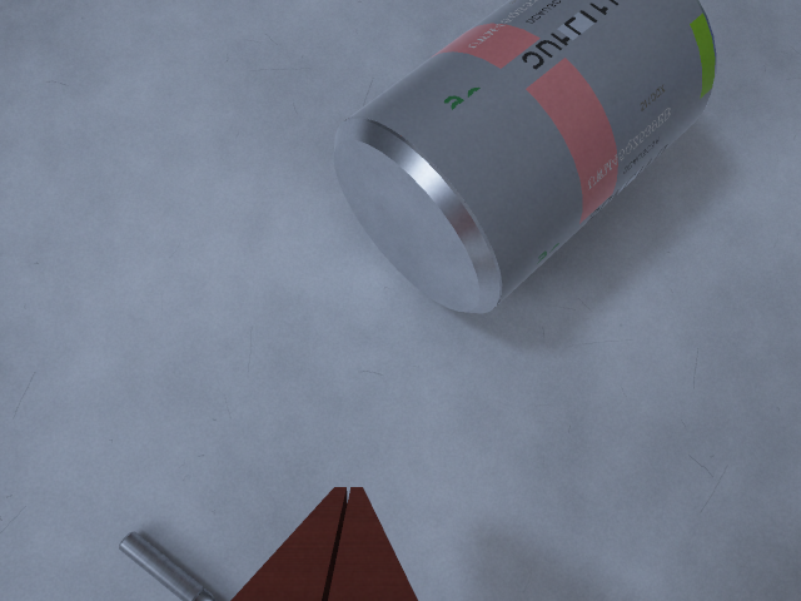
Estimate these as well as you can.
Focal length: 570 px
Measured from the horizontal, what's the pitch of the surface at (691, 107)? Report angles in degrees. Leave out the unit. 65
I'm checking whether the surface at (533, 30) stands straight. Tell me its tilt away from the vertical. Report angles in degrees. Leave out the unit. 72
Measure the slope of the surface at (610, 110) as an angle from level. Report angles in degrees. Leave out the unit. 32
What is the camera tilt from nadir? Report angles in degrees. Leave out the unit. 17
